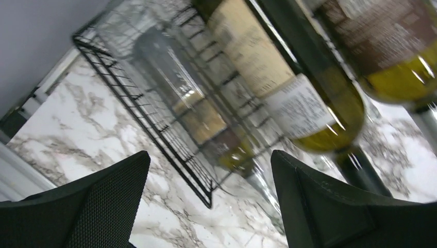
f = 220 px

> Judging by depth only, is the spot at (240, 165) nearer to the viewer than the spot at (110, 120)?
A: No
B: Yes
B: Yes
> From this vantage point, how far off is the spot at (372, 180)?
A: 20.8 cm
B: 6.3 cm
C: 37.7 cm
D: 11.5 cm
A: 20.8 cm
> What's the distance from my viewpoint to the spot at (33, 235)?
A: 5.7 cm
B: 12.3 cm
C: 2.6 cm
A: 5.7 cm
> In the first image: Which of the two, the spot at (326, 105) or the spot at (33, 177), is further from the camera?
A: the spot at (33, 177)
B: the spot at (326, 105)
A: the spot at (33, 177)
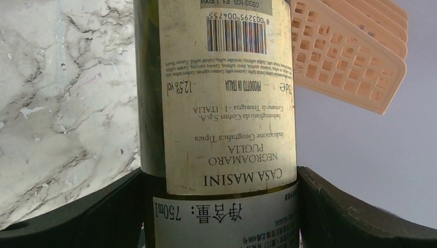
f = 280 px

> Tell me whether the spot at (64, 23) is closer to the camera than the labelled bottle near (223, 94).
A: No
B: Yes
A: No
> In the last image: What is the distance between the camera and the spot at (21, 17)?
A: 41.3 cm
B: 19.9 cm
B: 19.9 cm
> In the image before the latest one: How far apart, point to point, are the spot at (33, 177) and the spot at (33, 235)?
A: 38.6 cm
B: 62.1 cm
A: 38.6 cm
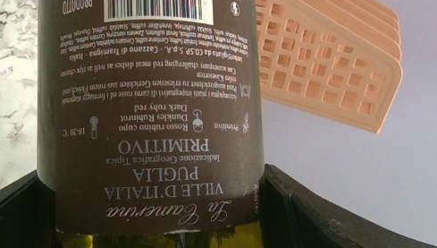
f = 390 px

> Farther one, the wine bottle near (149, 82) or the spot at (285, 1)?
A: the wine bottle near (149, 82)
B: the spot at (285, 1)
B: the spot at (285, 1)
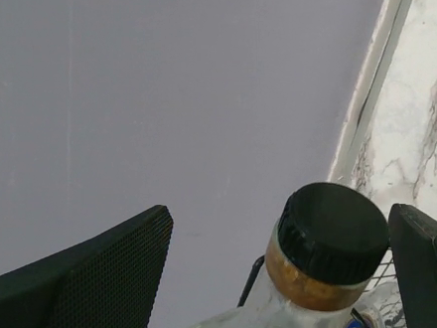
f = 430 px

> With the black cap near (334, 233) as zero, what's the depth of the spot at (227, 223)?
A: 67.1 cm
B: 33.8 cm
B: 33.8 cm
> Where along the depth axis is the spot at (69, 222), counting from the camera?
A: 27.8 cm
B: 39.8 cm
B: 39.8 cm
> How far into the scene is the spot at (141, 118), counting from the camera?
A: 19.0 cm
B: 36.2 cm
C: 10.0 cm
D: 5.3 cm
B: 36.2 cm
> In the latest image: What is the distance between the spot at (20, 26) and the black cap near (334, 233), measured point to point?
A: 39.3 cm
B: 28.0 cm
B: 28.0 cm
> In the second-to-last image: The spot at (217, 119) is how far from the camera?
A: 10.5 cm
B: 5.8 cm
A: 10.5 cm
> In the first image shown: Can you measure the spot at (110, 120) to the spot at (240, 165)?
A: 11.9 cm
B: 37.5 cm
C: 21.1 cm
C: 21.1 cm
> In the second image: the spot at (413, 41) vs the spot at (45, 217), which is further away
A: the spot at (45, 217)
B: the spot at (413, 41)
B: the spot at (413, 41)
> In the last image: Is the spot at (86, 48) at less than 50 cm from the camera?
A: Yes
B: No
A: Yes
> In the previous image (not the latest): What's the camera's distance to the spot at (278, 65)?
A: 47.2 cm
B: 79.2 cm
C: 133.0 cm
A: 47.2 cm
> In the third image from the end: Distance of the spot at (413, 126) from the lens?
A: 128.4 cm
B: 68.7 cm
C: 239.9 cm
B: 68.7 cm
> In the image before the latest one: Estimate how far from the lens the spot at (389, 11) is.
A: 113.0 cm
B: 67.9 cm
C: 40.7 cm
B: 67.9 cm
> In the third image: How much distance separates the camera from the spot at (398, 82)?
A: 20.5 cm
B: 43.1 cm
B: 43.1 cm
